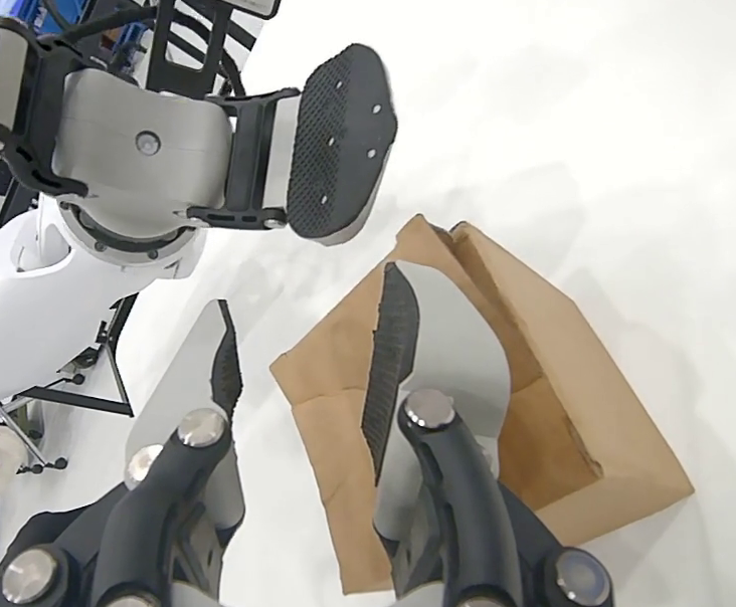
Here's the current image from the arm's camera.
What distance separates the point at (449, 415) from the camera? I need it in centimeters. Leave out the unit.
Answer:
8.5
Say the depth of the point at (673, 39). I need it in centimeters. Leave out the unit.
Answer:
20.3
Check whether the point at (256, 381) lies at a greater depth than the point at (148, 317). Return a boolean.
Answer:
False
